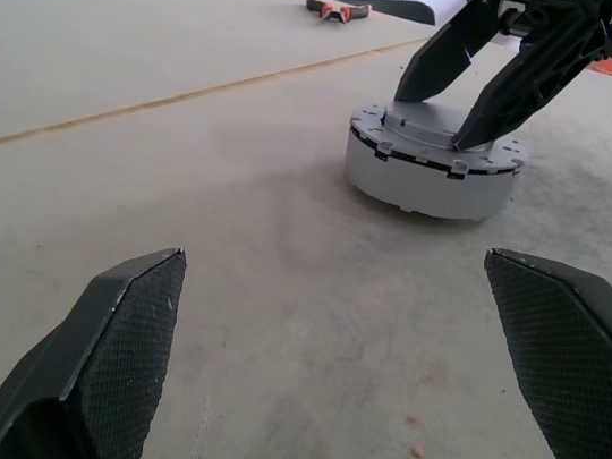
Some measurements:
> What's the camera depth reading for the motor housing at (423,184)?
Around 216 mm.
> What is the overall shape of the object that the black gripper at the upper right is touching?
A short, wide cylinder
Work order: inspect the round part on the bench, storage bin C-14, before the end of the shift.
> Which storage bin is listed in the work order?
C-14
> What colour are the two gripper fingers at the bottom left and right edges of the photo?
Black
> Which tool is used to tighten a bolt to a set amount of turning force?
A torque wrench
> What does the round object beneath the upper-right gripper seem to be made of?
Metal, by the look of it
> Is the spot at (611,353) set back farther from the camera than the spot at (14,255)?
No.
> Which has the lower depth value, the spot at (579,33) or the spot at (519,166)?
The spot at (579,33).
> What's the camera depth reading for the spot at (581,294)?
Around 72 mm.
